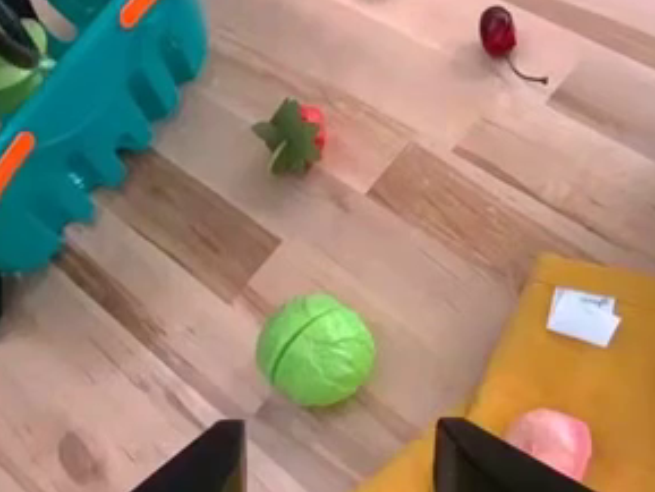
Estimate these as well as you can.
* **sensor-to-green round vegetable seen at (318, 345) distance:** 31.7cm
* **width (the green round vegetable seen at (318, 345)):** 5.0cm
